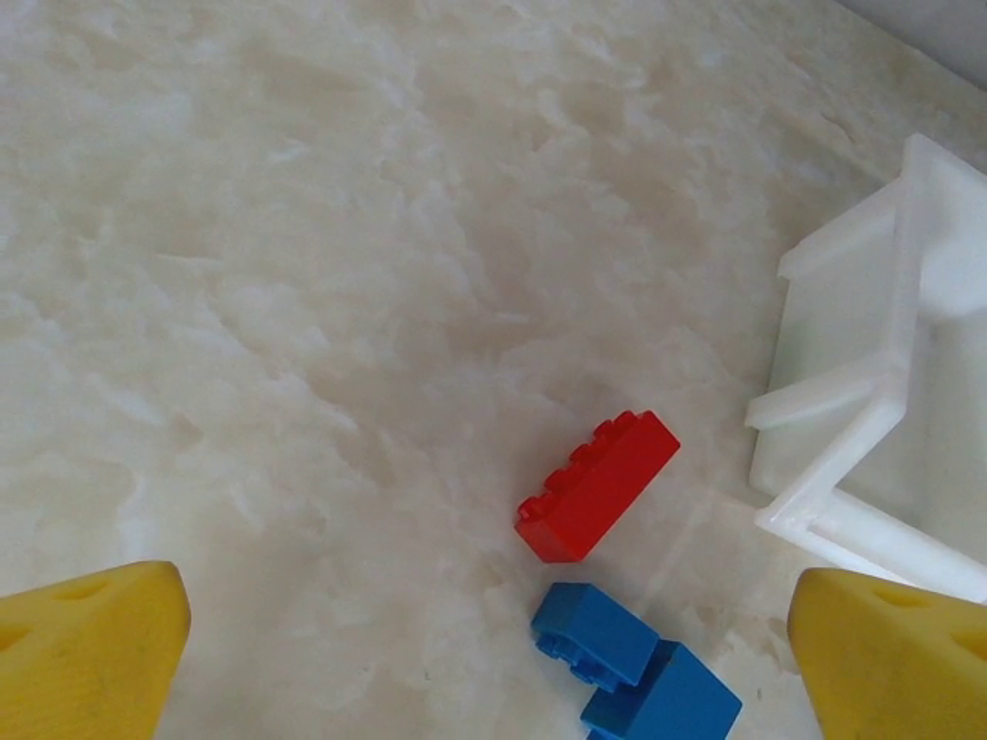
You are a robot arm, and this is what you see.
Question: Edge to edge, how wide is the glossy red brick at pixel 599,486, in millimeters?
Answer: 29mm.

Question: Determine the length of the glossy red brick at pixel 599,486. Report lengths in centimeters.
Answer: 6.9cm.

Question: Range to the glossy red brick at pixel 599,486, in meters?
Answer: 0.219m.

